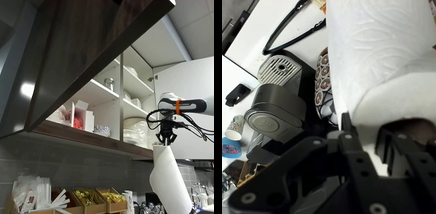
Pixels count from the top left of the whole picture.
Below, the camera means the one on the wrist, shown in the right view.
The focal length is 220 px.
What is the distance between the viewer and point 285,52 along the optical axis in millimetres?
853

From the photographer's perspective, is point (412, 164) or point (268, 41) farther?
point (268, 41)

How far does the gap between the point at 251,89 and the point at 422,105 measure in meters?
0.97

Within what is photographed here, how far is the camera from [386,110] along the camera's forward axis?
14.2 cm

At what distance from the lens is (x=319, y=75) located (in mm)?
775

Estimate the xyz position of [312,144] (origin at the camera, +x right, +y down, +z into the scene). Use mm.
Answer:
(-9, 21, 122)

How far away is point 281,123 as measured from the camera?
0.67 metres

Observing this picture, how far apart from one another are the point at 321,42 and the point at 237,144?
0.85 m

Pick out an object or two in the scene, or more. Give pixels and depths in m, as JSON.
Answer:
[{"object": "core", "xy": [423, 131], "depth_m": 0.149}]

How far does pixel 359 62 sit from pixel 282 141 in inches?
25.05

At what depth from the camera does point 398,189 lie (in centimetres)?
9.3

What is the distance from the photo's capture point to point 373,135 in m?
0.15

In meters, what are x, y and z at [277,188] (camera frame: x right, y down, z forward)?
(-0.021, 0.034, 0.089)

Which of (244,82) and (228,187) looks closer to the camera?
(244,82)

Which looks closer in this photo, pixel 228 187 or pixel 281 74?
pixel 281 74

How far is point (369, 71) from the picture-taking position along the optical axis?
14.3cm

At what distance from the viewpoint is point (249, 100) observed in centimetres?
106.3

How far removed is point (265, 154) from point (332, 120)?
28.4 cm
